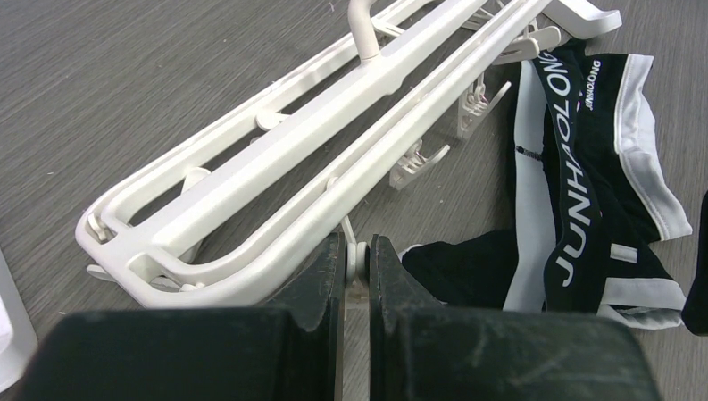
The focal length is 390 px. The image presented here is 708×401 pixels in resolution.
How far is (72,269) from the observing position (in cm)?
20.6

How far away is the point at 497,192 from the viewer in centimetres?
26.8

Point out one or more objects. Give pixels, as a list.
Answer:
- small white clip [360, 255]

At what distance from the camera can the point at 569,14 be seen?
14.19 inches

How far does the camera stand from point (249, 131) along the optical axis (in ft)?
0.842

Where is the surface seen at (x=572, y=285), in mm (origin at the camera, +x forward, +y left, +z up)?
(209, -120, -47)

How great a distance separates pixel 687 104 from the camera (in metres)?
0.344

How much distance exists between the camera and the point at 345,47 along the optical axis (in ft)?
0.898

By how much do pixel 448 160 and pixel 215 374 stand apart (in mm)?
259

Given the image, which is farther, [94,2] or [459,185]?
[94,2]

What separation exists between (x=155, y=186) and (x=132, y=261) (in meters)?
0.062

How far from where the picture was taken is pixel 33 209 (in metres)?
0.219

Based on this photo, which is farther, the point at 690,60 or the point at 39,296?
the point at 690,60

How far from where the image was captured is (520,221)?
0.722 ft

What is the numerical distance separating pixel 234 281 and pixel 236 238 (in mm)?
106

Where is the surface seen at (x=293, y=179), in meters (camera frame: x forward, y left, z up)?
(0.252, 0.039, 0.013)

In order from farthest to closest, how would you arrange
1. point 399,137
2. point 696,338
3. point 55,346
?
point 696,338
point 399,137
point 55,346

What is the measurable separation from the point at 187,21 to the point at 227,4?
3.8 cm
